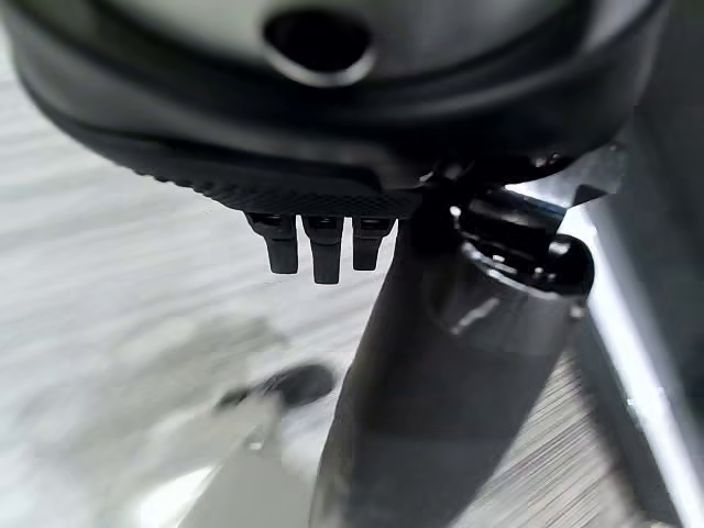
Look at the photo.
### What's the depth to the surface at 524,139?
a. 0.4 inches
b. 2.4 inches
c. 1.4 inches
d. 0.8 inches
b. 2.4 inches

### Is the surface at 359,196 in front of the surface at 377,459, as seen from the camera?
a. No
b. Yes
b. Yes

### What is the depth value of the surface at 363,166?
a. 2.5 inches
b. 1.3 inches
a. 2.5 inches

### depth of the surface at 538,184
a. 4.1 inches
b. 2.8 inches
b. 2.8 inches

